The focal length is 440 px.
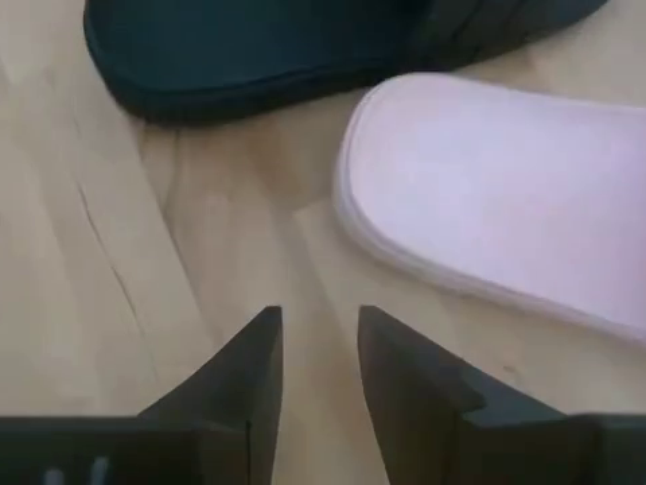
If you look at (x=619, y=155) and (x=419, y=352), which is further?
(x=619, y=155)

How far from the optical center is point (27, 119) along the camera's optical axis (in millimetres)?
189

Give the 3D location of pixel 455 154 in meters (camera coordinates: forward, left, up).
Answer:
(0.168, -0.049, 0.033)

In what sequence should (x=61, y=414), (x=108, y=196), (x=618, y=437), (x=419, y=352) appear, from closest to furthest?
(x=618, y=437), (x=419, y=352), (x=61, y=414), (x=108, y=196)

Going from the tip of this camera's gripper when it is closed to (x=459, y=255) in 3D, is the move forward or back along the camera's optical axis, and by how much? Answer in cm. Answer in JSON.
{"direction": "forward", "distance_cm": 5.2}

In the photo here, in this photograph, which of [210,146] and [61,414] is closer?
[61,414]

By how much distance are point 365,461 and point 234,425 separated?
4.98 inches

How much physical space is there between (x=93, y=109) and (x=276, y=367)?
168 millimetres

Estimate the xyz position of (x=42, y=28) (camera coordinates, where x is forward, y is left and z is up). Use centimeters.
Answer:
(20.2, 13.8, 10.5)

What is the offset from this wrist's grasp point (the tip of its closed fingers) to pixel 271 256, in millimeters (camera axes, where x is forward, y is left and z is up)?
(70, 23, 13)

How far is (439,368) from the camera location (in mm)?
74

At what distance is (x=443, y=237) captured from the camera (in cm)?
16.1

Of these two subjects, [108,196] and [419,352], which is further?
[108,196]

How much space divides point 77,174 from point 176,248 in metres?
0.058

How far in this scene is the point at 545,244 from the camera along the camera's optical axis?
0.168m

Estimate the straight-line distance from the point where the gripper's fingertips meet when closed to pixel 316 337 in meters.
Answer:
0.066

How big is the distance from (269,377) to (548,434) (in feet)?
0.145

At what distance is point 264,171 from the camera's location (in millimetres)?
189

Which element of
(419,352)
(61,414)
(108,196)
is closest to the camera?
(419,352)

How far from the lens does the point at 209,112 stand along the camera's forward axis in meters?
0.176

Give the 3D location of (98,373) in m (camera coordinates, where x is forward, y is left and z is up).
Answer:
(0.164, 0.088, -0.052)

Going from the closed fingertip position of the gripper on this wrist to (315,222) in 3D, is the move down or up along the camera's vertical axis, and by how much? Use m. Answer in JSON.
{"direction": "up", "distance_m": 0.027}

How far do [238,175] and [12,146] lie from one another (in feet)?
0.345

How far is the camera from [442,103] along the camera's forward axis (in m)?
0.170

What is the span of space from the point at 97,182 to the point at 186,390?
152mm

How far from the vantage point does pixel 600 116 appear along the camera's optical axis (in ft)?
0.581

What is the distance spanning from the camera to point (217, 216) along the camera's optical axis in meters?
0.183
